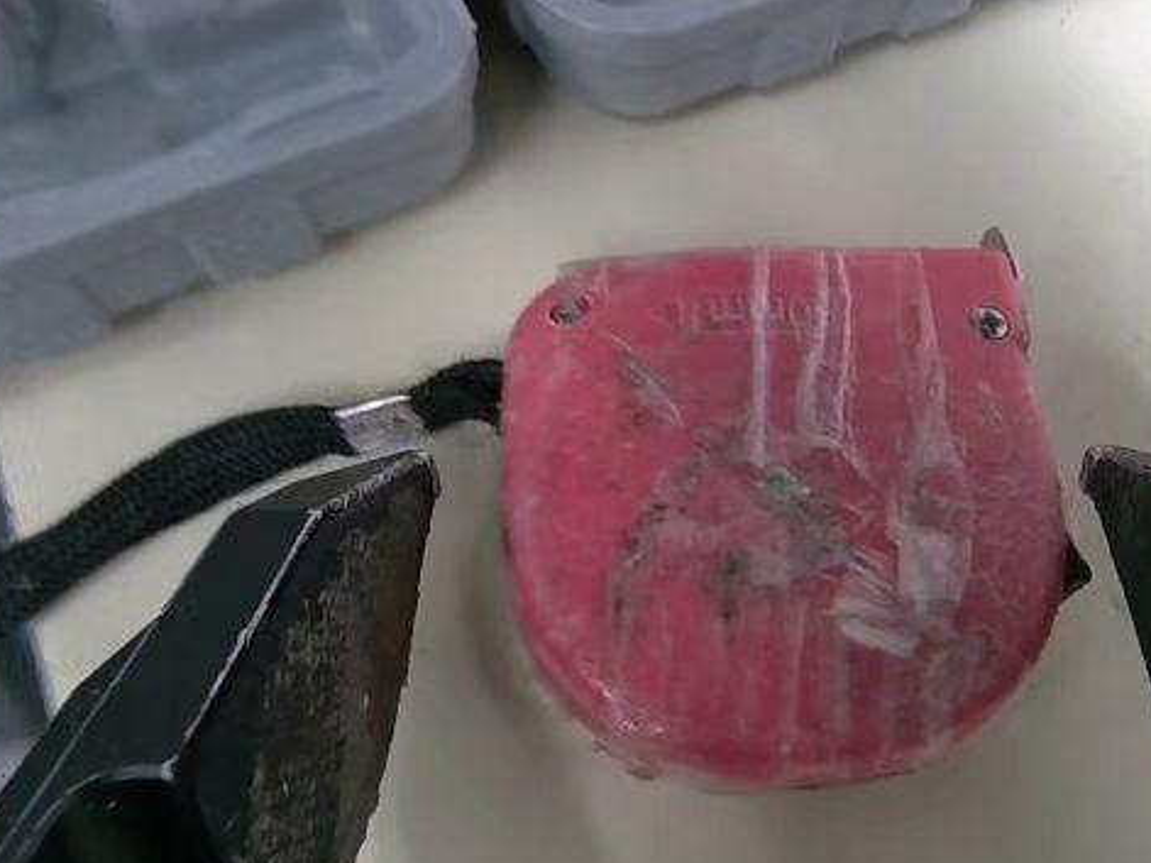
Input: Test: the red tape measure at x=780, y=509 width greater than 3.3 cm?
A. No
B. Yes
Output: B.
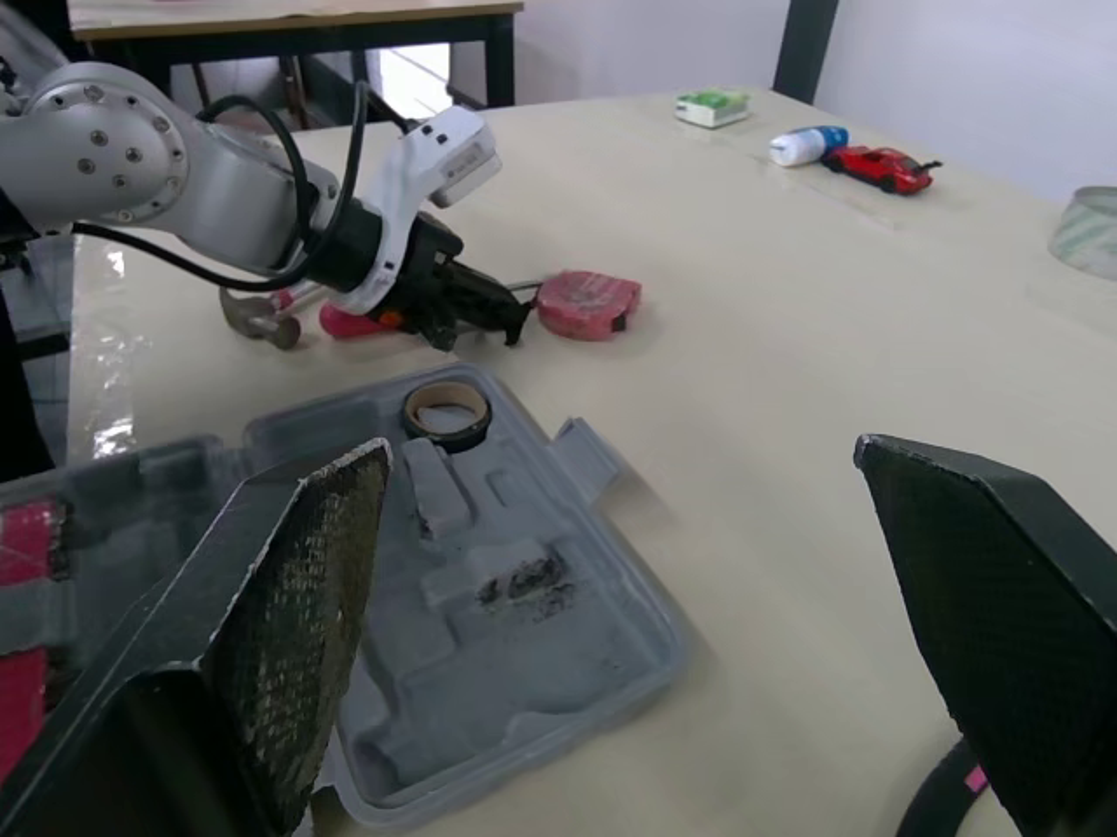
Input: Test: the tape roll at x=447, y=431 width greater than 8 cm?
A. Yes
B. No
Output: B.
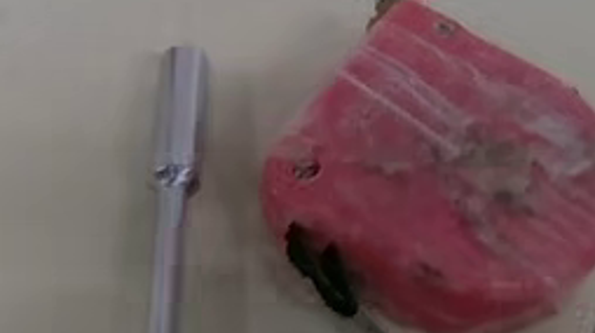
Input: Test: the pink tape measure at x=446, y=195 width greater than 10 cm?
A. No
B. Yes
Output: A.
